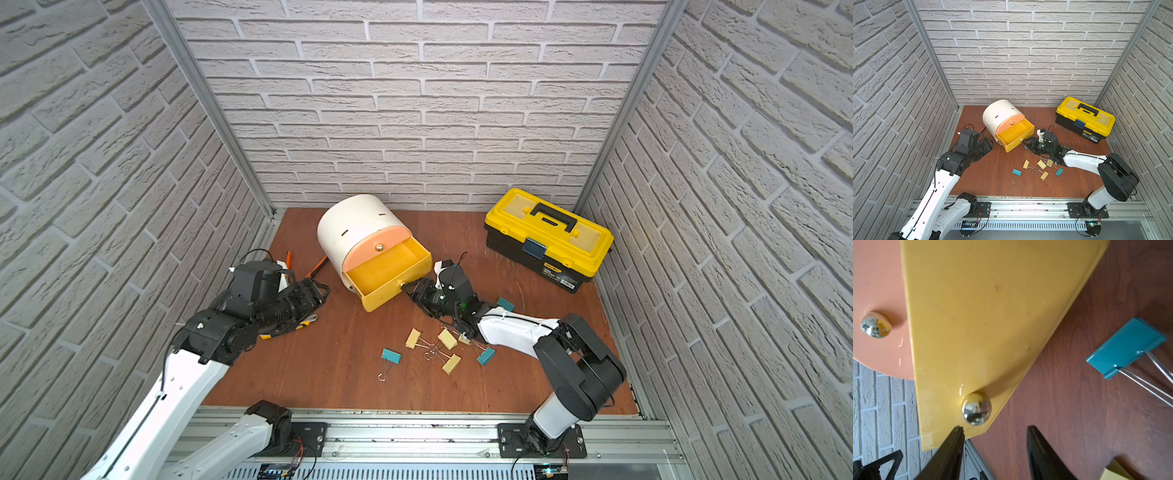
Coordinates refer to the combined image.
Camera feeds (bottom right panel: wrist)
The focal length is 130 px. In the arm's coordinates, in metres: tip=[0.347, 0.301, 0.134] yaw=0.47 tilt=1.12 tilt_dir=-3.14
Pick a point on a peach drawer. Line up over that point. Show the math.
Peach drawer: at (862, 292)
Where the gripper would land: (1092, 403)
Offset right in the picture ≈ -0.099 m
Offset up in the picture ≈ 0.108 m
Picture right, in the arm's axes = (cos(yaw), sin(yaw)) = (cos(0.47), sin(0.47)) = (0.892, 0.453)
Picture up, in the arm's axes = (-sin(yaw), cos(yaw)) = (-0.453, 0.892)
Move = offset right × picture right + offset up × picture up = -0.099 × (0.892, 0.453) + 0.108 × (-0.453, 0.892) = (-0.137, 0.051) m
Goal = tip + move = (0.347, 0.301) + (-0.137, 0.051) = (0.210, 0.352) m
Distance to move = √((-0.137)² + 0.051²) = 0.146 m
Lined up before the move (within 0.02 m)? 0.146 ≥ 0.02, so no
